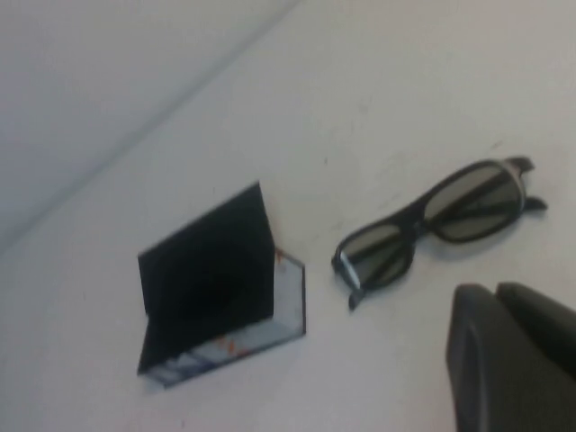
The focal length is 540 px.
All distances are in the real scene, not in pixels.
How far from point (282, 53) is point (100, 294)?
395 mm

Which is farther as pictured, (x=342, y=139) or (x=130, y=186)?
(x=130, y=186)

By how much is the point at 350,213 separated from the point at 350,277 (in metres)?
0.065

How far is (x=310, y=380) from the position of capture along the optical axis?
0.387 metres

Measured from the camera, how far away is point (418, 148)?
0.441m

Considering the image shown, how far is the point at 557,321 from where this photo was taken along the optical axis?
0.319 ft

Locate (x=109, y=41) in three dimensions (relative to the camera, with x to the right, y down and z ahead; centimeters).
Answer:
(-23.7, -25.0, 75.5)

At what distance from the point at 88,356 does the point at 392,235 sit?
0.411 m

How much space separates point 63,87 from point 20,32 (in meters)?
0.097

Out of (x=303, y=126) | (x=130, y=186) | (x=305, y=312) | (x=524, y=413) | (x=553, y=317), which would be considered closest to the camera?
(x=524, y=413)

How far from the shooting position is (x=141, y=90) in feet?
2.706

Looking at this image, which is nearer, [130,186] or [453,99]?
[453,99]

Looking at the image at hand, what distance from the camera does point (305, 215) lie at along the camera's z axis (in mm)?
495

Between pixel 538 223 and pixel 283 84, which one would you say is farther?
pixel 283 84

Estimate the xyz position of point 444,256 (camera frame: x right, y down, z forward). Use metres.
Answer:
(0.110, 0.024, 0.367)

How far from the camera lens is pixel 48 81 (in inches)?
30.91

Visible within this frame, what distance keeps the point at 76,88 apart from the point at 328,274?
555mm

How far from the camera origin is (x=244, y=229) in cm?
47.2

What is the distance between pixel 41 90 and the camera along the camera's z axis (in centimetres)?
79.4

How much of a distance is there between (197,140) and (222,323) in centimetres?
38.6

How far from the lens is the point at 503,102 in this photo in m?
0.404

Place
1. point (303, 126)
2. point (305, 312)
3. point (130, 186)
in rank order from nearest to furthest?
1. point (305, 312)
2. point (303, 126)
3. point (130, 186)

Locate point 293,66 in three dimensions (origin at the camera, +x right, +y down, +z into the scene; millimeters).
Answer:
(17, -194, 676)
